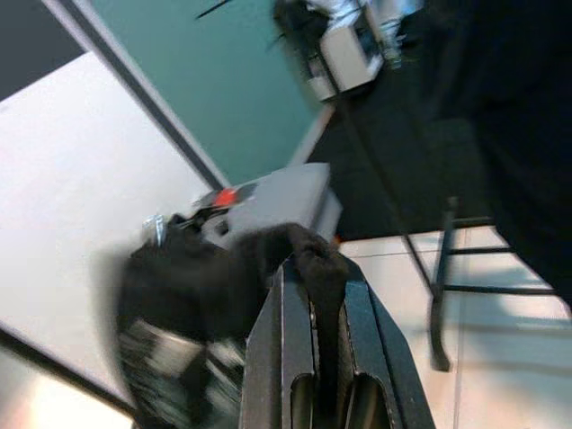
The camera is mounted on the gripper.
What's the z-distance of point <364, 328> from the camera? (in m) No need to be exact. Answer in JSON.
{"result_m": 0.07}
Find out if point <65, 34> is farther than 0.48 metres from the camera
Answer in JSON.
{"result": true}
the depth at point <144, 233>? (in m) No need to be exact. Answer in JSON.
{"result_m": 1.22}
